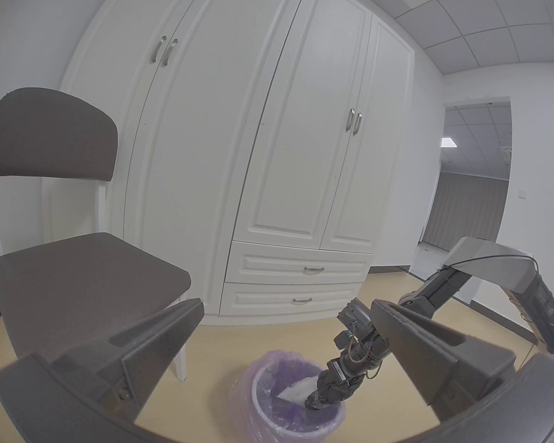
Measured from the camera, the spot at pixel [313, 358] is 28.1 in away.
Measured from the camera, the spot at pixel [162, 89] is 18.3 in away.
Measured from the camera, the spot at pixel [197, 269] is 26.7 in away.
